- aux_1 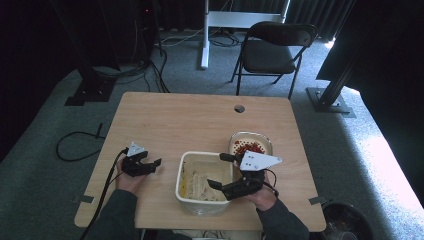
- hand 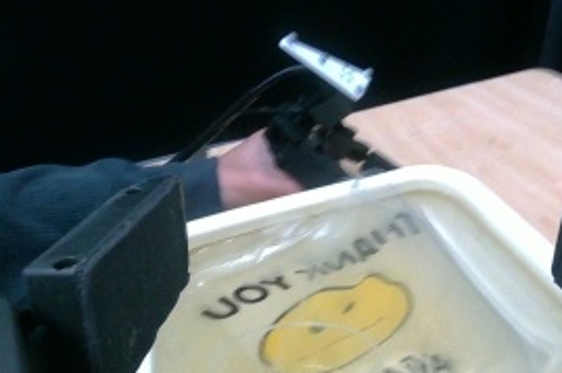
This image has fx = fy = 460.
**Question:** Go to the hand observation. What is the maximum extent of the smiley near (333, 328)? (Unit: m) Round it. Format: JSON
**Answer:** {"result_m": 0.09}

